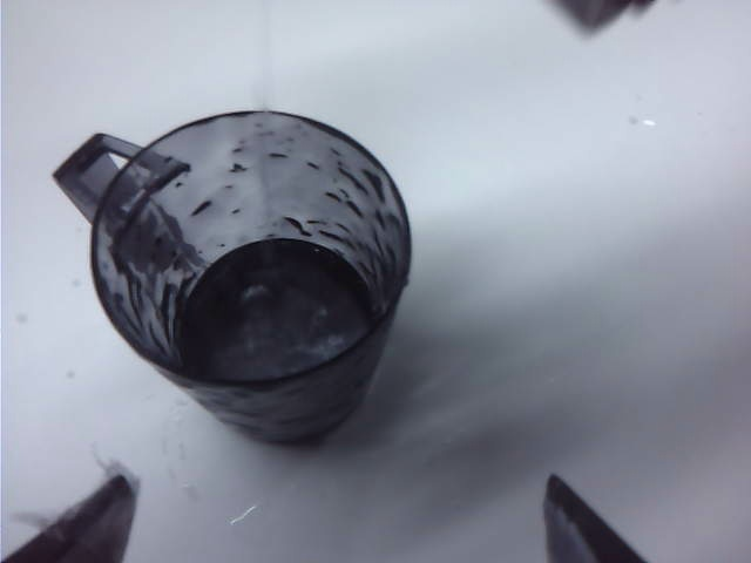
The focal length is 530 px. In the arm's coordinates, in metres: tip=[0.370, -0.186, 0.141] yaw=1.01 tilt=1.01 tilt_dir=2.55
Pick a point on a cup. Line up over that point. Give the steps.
Cup: pixel (271, 305)
Going straight down, the gripper lands at: (341, 535)
Error right in the picture ≈ -0.032 m
Error up in the picture ≈ 0.079 m
Picture right, in the arm's axes = (cos(yaw), sin(yaw)) = (cos(1.01), sin(1.01)) = (0.532, 0.847)
Picture up, in the arm's axes = (-sin(yaw), cos(yaw)) = (-0.847, 0.532)
Move = error right × picture right + error up × picture up = -0.032 × (0.532, 0.847) + 0.079 × (-0.847, 0.532) = (-0.084, 0.015) m
Goal = tip + move = (0.370, -0.186) + (-0.084, 0.015) = (0.286, -0.171) m
Distance to move = √((-0.084)² + 0.015²) = 0.085 m
Lined up before the move (within 0.02 m)? 0.085 ≥ 0.02, so no
